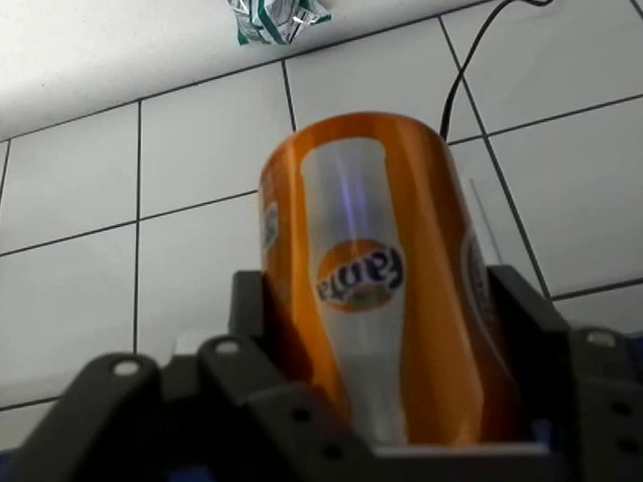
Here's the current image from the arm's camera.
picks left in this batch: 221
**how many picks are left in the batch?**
221 picks

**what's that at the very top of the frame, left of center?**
a crinkled silver and green wrapper

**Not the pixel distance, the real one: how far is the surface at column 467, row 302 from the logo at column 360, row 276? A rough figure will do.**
0.02 m

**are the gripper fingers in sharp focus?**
No, the fingers are blurry and out of focus.

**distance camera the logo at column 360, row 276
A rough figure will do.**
0.14 m

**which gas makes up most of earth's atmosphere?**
nitrogen

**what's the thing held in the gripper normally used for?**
holding a soft drink

